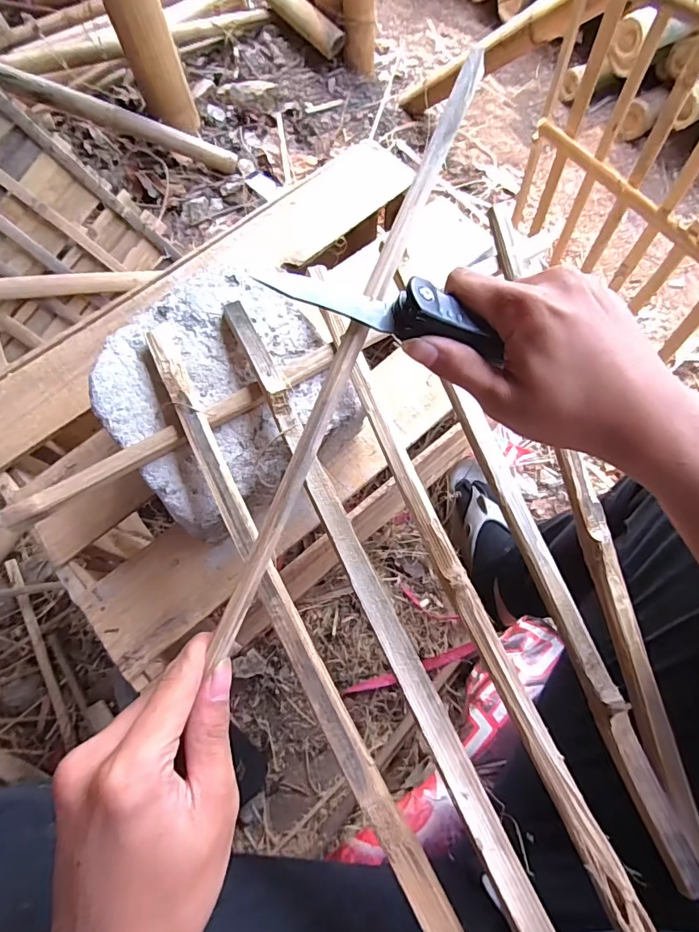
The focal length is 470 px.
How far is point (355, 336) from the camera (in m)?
0.239
